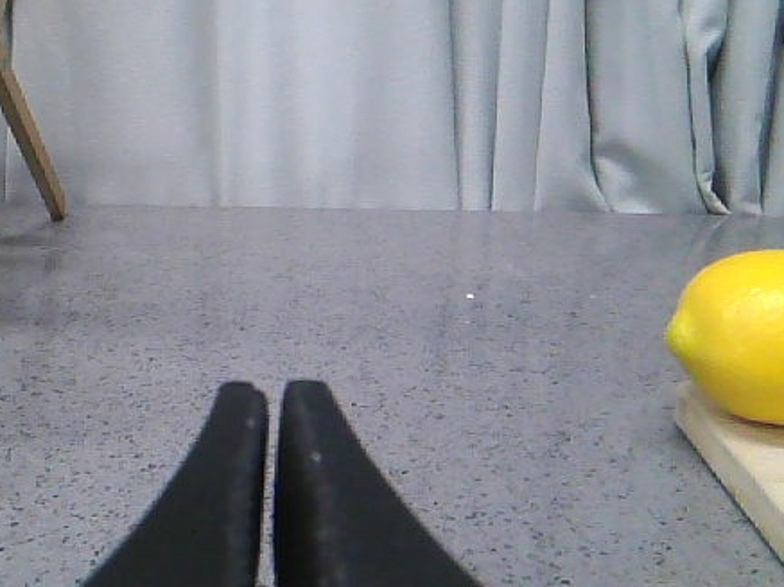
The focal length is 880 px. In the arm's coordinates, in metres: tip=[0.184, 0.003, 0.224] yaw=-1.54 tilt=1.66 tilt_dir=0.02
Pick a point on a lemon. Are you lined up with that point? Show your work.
Lemon: at (766, 338)
Going straight down, the gripper lands: below the picture
Error right in the picture: about 0.176 m
Error up in the picture: about 0.180 m
Picture right, in the arm's axes = (cos(yaw), sin(yaw)) = (cos(-1.54), sin(-1.54)) = (0.031, -1.000)
Picture up, in the arm's axes = (-sin(yaw), cos(yaw)) = (1.000, 0.031)
Move = error right * picture right + error up * picture up = 0.176 * (0.031, -1.000) + 0.180 * (1.000, 0.031) = (0.185, -0.170) m
New position = tip + move = (0.184, 0.003) + (0.185, -0.170) = (0.369, -0.167) m
Distance to move = sqrt(0.185^2 + (-0.170)^2) = 0.251 m
Lined up (within 0.02 m)? 0.251 >= 0.02, so no
